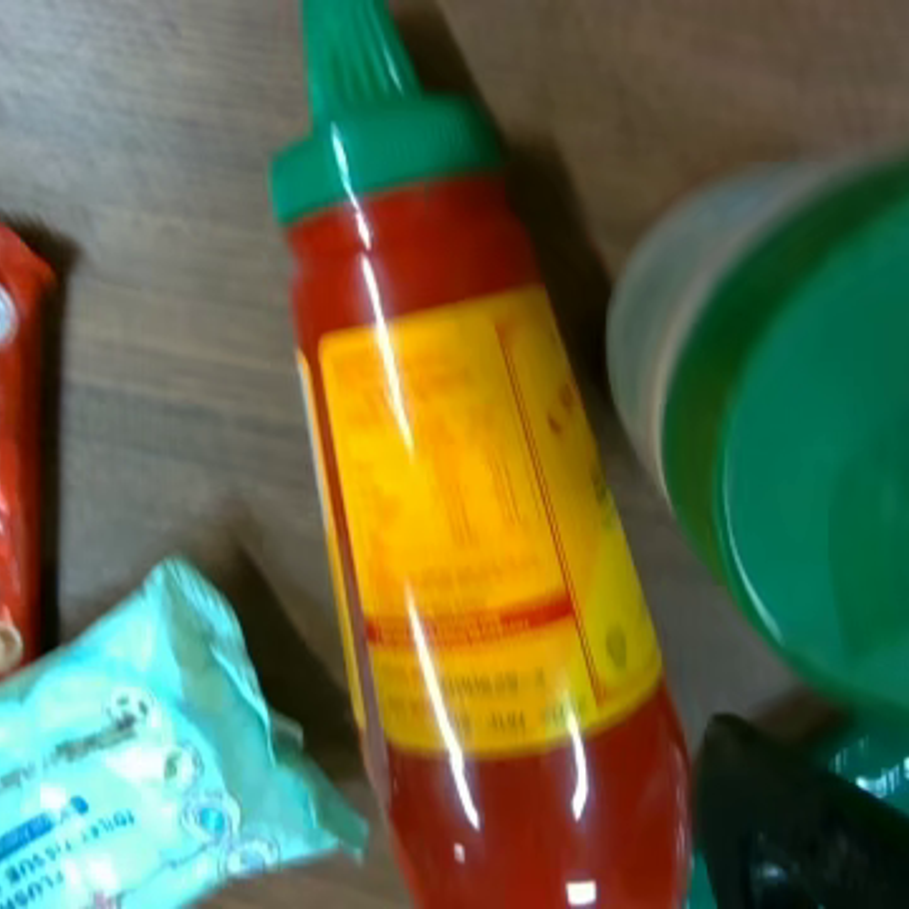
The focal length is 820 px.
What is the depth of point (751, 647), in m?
0.18
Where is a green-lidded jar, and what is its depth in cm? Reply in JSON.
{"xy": [879, 326], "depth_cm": 8.4}
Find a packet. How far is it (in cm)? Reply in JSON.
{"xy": [155, 796], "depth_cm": 18.2}
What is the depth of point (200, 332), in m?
0.18
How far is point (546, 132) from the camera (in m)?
0.16
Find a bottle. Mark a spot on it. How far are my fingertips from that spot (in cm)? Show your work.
Where the fingertips would meet: pixel (333, 753), depth ≈ 9.5 cm
Bottle: pixel (513, 710), depth ≈ 13.2 cm
Forward = object depth − fingertip depth = 13.2 − 9.5 = 3.7 cm
Right of the fingertips ≈ 2.9 cm
Down from the fingertips ≈ 0.7 cm
Total distance = √(forward² + right² + down²) = √(3.7² + 2.9² + 0.7²) = 4.8 cm
